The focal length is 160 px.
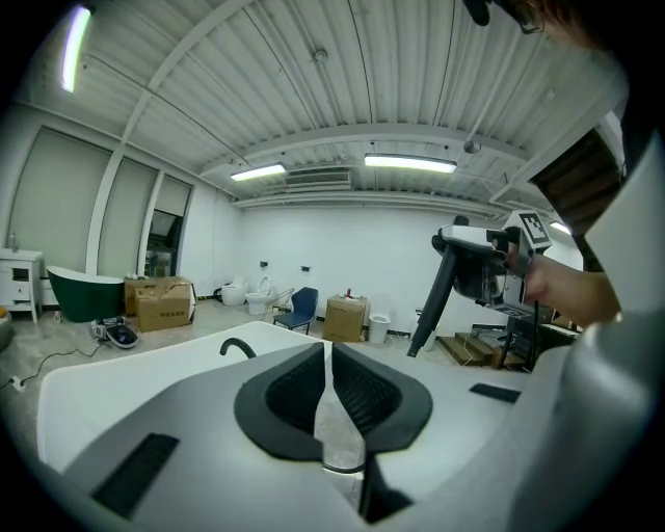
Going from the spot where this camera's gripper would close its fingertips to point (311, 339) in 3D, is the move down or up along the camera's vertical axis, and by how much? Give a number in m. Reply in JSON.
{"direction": "down", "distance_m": 0.475}

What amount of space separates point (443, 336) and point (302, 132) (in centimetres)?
411.3

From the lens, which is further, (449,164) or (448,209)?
(448,209)

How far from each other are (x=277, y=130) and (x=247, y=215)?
2789 millimetres

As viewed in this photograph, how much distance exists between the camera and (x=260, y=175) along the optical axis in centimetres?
232.5

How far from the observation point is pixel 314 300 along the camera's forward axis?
6.628 feet

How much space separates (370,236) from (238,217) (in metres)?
3.532

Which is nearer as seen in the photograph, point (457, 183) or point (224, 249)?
point (457, 183)

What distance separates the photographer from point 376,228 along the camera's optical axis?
9.904 ft

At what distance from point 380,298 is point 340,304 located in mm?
801

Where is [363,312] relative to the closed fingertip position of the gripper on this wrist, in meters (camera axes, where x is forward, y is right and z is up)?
(2.190, 0.506, -0.642)

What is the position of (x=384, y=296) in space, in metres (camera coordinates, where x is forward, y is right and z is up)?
(2.638, 0.976, -0.530)

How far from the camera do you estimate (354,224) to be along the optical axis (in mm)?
3142

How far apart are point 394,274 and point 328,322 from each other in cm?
153.3

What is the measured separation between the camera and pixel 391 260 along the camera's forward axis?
2.911 metres

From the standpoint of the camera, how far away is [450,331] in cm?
246.8

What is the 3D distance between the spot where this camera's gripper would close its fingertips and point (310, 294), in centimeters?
201.1

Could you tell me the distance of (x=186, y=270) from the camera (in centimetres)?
272.5

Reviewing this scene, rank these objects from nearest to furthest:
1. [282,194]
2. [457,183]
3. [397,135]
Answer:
1. [397,135]
2. [457,183]
3. [282,194]

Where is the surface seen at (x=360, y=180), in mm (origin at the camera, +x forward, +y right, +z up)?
(2818, 603, 1686)

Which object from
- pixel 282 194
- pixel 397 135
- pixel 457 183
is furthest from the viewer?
pixel 282 194

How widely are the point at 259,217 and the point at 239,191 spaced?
2.815 feet

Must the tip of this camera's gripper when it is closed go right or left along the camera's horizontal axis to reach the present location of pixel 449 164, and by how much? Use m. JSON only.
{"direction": "right", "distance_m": 1.420}

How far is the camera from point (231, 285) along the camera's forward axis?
11.094ft

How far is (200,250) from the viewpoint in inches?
118.19

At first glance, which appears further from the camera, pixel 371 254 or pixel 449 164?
pixel 371 254

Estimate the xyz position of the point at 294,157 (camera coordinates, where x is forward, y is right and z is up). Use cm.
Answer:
(228.8, -57.5, 182.2)
